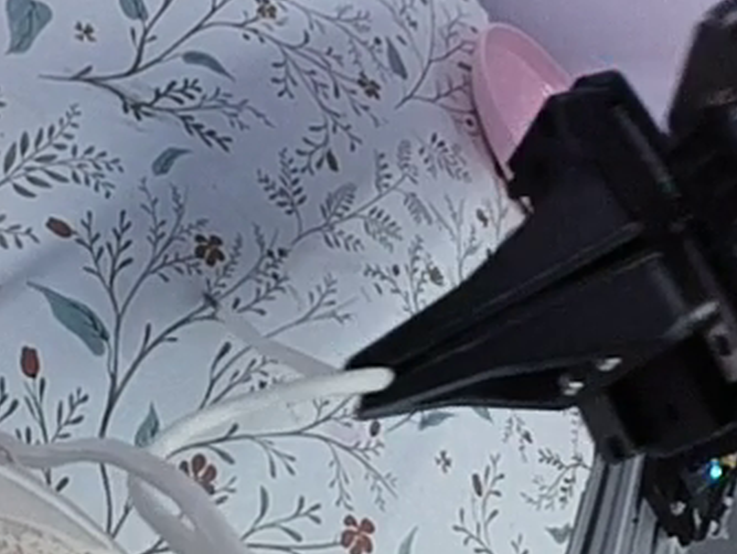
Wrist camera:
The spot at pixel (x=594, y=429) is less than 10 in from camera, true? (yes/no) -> Yes.
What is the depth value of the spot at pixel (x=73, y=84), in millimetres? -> The spot at pixel (x=73, y=84) appears at a camera distance of 261 mm.
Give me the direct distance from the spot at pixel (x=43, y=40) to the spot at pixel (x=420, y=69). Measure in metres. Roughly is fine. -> The Euclidean distance from the spot at pixel (x=43, y=40) to the spot at pixel (x=420, y=69) measures 0.27 m.
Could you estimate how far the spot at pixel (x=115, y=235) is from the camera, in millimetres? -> The z-distance from the camera to the spot at pixel (x=115, y=235) is 250 mm.
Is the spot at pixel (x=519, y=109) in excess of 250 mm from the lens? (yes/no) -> Yes.
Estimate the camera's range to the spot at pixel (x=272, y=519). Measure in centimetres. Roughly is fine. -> The spot at pixel (x=272, y=519) appears at a camera distance of 25 cm.
